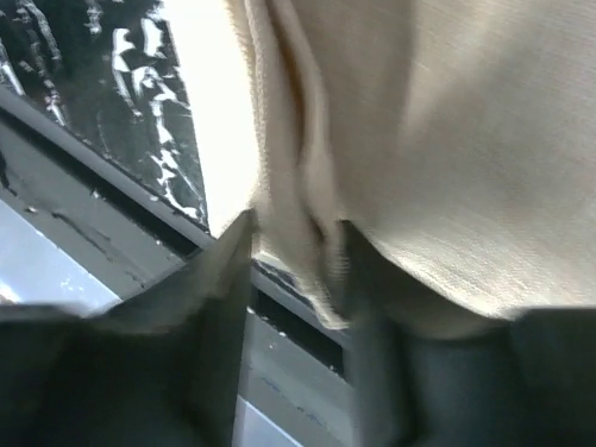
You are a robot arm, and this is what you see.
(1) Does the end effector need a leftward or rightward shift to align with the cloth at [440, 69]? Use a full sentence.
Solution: With respect to the fingers, the cloth at [440, 69] is located on the right.
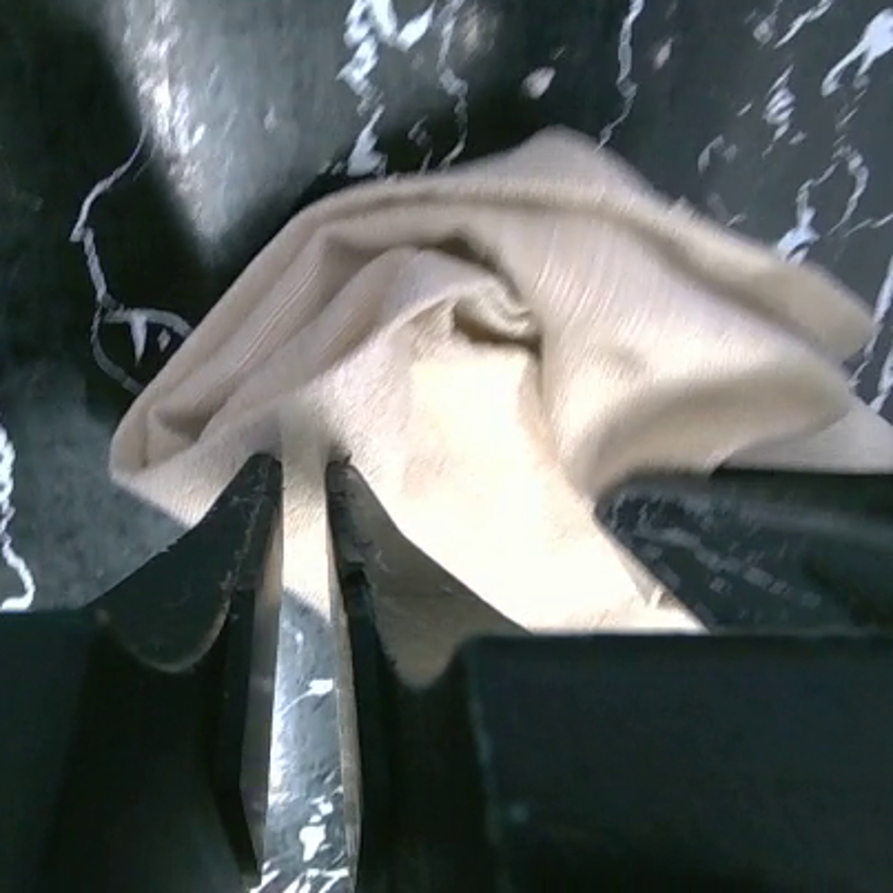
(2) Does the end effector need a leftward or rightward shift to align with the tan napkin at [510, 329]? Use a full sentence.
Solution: With respect to the fingers, the tan napkin at [510, 329] is located on the right.
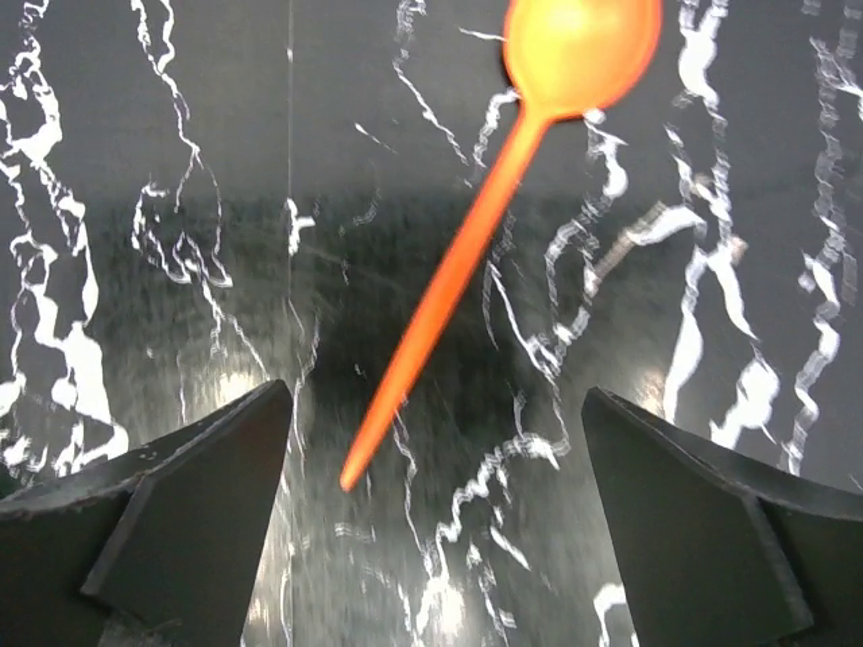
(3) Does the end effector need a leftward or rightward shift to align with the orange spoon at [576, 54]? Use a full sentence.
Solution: With respect to the fingers, the orange spoon at [576, 54] is located on the right.
